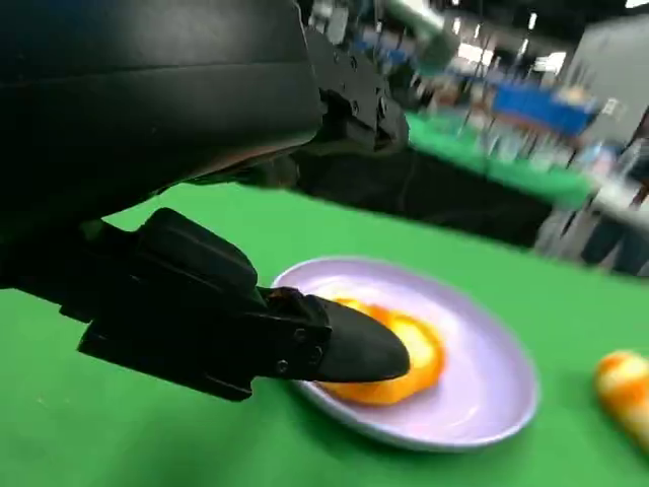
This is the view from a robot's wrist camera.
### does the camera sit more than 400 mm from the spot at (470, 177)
Yes

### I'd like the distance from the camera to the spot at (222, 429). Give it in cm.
About 20.4 cm.

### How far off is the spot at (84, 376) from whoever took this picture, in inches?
About 8.3 in.

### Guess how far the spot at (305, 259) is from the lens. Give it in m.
I'd say 0.412 m.

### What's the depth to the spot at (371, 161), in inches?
Estimated at 38.6 in.

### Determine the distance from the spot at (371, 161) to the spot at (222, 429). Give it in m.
Somewhere around 0.847 m.

